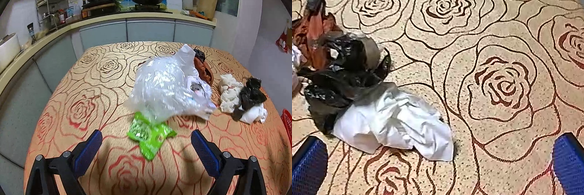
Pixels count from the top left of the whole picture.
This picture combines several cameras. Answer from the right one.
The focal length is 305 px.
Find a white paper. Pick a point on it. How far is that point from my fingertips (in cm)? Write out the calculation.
Where the fingertips would meet: pixel (442, 141), depth ~ 12.9 cm
White paper: pixel (393, 119), depth ~ 20.7 cm
Ahead = object depth - fingertip depth = 20.7 - 12.9 = 7.8 cm
Right of the fingertips ~ -3.3 cm
Down from the fingertips ~ 0.6 cm
Total distance = sqrt(ahead**2 + right**2 + down**2) = sqrt(7.8**2 + (-3.3)**2 + 0.6**2) = 8.5 cm
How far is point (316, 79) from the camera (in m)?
0.208
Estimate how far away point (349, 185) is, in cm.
20.3
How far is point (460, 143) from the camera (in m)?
0.220
